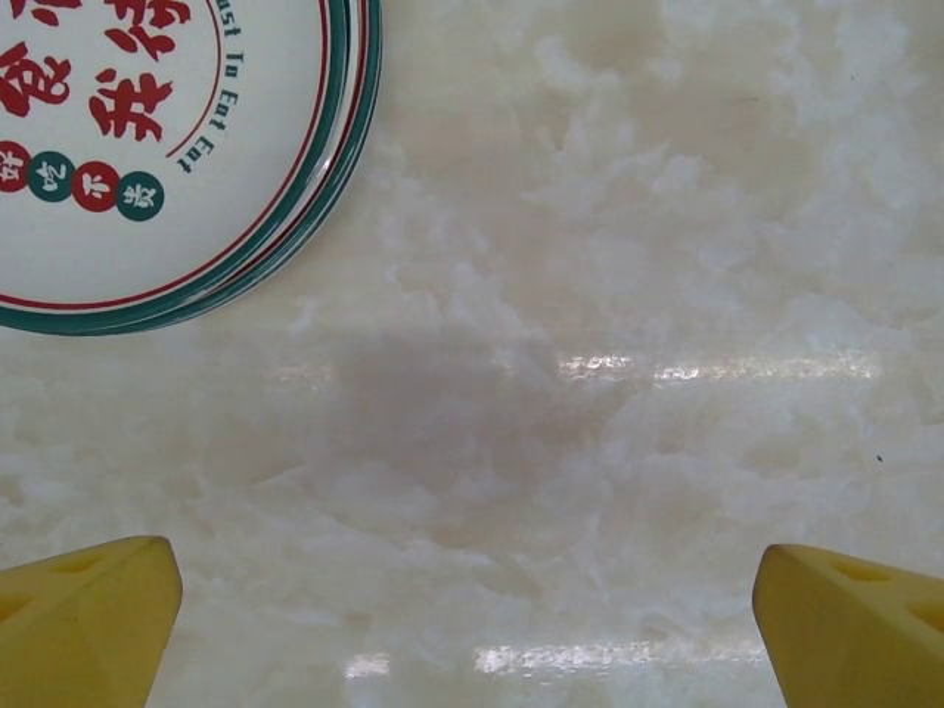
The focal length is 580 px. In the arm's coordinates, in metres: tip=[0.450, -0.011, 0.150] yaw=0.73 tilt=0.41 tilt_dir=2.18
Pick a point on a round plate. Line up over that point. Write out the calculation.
Round plate: at (168, 176)
Going straight down, the gripper lands at: (447, 428)
Offset right in the picture: about -0.094 m
Offset up in the picture: about 0.090 m
Picture right, in the arm's axes = (cos(yaw), sin(yaw)) = (cos(0.73), sin(0.73)) = (0.745, 0.667)
Picture up, in the arm's axes = (-sin(yaw), cos(yaw)) = (-0.667, 0.745)
Move = offset right * picture right + offset up * picture up = -0.094 * (0.745, 0.667) + 0.090 * (-0.667, 0.745) = (-0.130, 0.004) m
Goal = tip + move = (0.450, -0.011) + (-0.130, 0.004) = (0.320, -0.007) m
Length of the move = sqrt((-0.130)^2 + 0.004^2) = 0.130 m
Lined up to begin with (within 0.02 m)? 0.130 >= 0.02, so no
